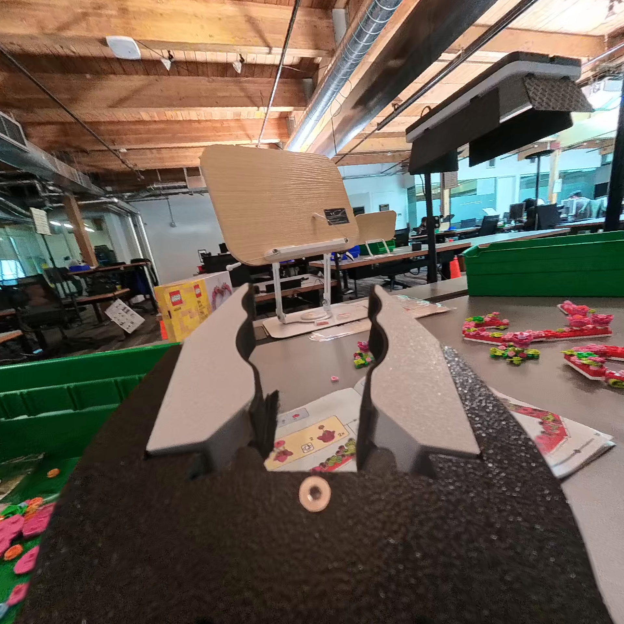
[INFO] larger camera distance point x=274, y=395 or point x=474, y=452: point x=274, y=395
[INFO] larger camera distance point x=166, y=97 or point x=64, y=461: point x=166, y=97
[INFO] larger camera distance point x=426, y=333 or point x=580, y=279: point x=580, y=279
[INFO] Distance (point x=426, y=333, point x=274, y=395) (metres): 0.26
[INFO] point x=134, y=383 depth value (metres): 0.24
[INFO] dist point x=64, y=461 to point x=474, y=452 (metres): 0.36
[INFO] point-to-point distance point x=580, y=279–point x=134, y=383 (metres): 0.72
